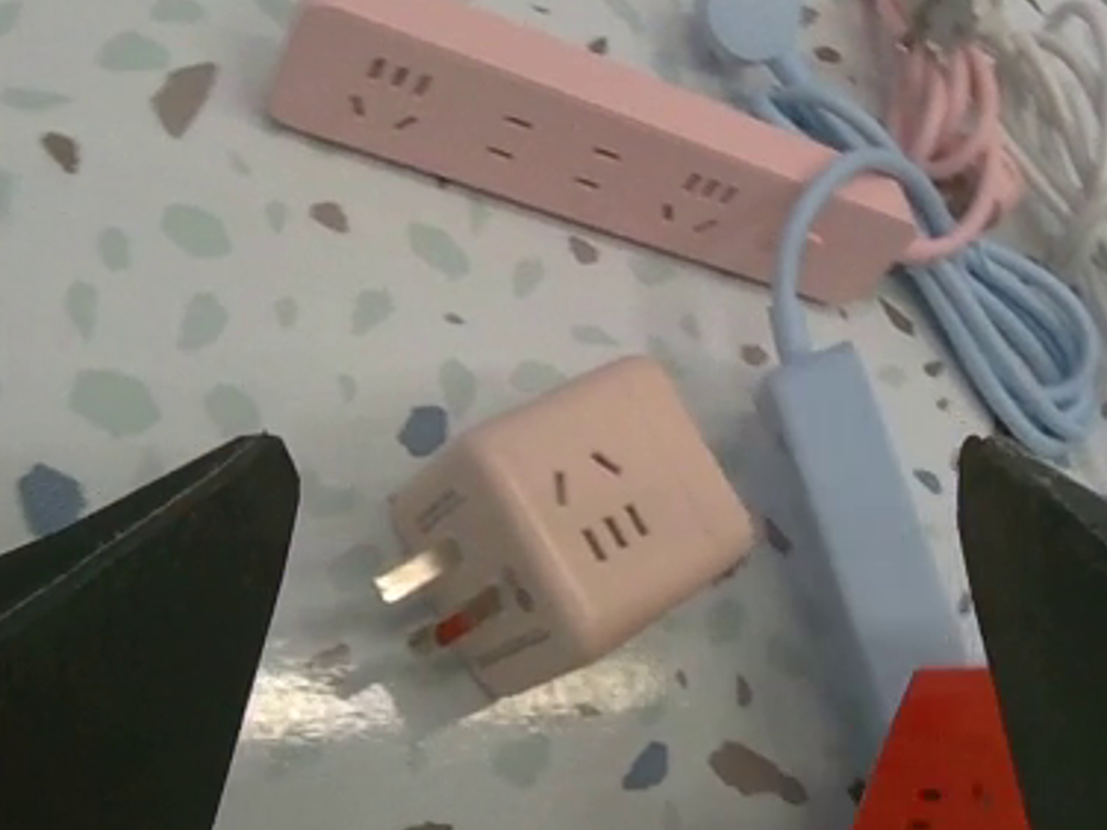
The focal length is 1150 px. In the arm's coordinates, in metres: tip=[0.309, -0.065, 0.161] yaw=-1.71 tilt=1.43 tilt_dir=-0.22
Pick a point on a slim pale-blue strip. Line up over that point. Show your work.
Slim pale-blue strip: at (855, 540)
Spot straight below the gripper: (315, 688)
Offset right in the picture ≈ 0.126 m
Offset up in the picture ≈ 0.045 m
Picture right, in the arm's axes = (cos(yaw), sin(yaw)) = (cos(-1.71), sin(-1.71)) = (-0.139, -0.990)
Picture up, in the arm's axes = (-sin(yaw), cos(yaw)) = (0.990, -0.139)
Move = offset right × picture right + offset up × picture up = 0.126 × (-0.139, -0.990) + 0.045 × (0.990, -0.139) = (0.027, -0.131) m
New position = tip + move = (0.309, -0.065) + (0.027, -0.131) = (0.336, -0.196) m
Length of the move = √(0.027² + (-0.131)²) = 0.134 m
Lined up before moving (within 0.02 m)? 0.134 ≥ 0.02, so no
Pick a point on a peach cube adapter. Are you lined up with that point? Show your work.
Peach cube adapter: at (578, 519)
Spot straight below the gripper: (315, 688)
Offset right in the picture ≈ 0.037 m
Offset up in the picture ≈ 0.029 m
Picture right, in the arm's axes = (cos(yaw), sin(yaw)) = (cos(-1.71), sin(-1.71)) = (-0.139, -0.990)
Picture up, in the arm's axes = (-sin(yaw), cos(yaw)) = (0.990, -0.139)
Move = offset right × picture right + offset up × picture up = 0.037 × (-0.139, -0.990) + 0.029 × (0.990, -0.139) = (0.024, -0.041) m
New position = tip + move = (0.309, -0.065) + (0.024, -0.041) = (0.333, -0.106) m
Length of the move = √(0.024² + (-0.041)²) = 0.048 m
Lined up (within 0.02 m)? 0.048 ≥ 0.02, so no
